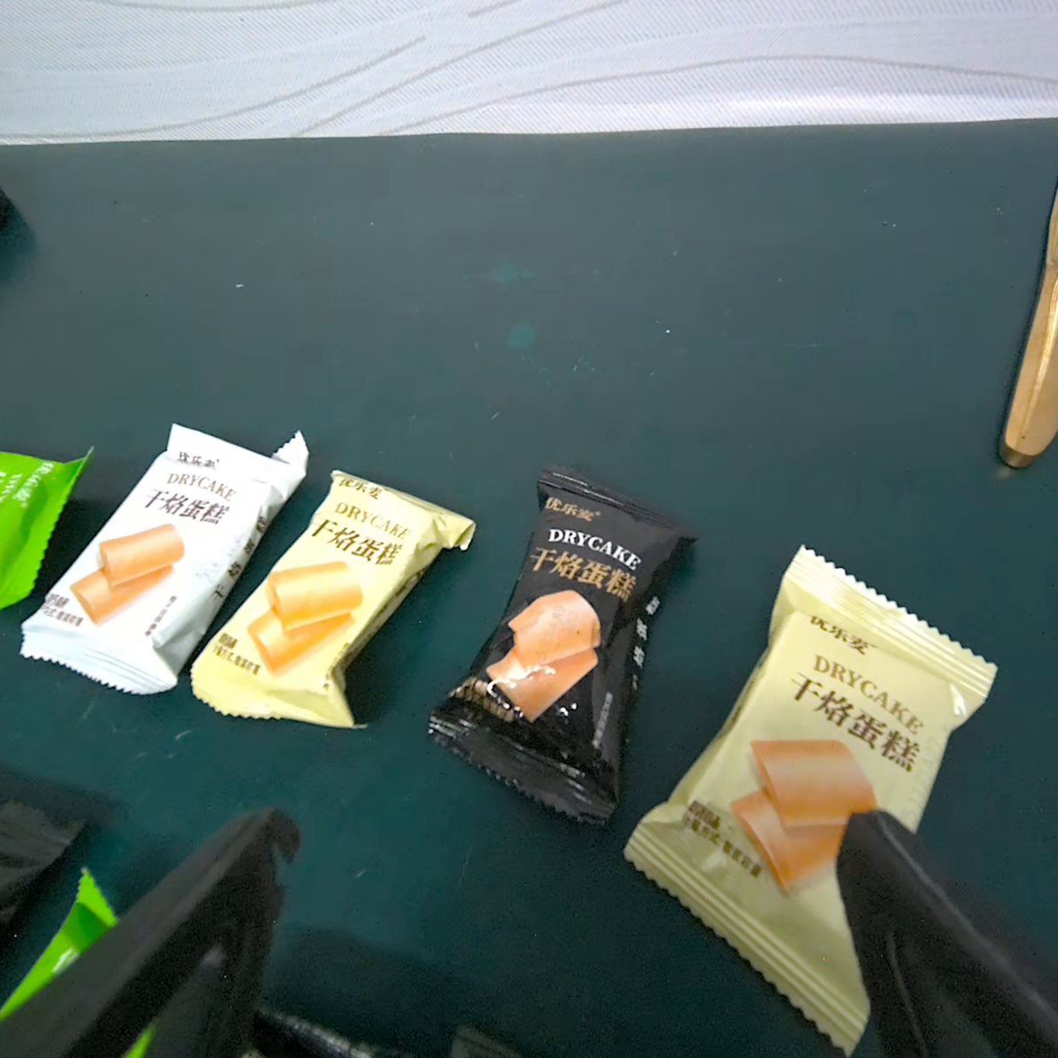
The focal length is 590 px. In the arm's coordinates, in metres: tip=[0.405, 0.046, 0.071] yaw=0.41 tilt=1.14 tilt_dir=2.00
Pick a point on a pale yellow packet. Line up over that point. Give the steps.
Pale yellow packet: pixel (812, 761)
Going straight down, the gripper lands at: (550, 917)
Gap right in the picture ≈ 0.069 m
Gap up in the picture ≈ 0.032 m
Picture right, in the arm's axes = (cos(yaw), sin(yaw)) = (cos(0.41), sin(0.41)) = (0.917, 0.399)
Picture up, in the arm's axes = (-sin(yaw), cos(yaw)) = (-0.399, 0.917)
Move = gap right * picture right + gap up * picture up = 0.069 * (0.917, 0.399) + 0.032 * (-0.399, 0.917) = (0.051, 0.057) m
New position = tip + move = (0.405, 0.046) + (0.051, 0.057) = (0.456, 0.103) m
Distance to move = sqrt(0.051^2 + 0.057^2) = 0.076 m
Lined up already (within 0.02 m)? 0.076 >= 0.02, so no
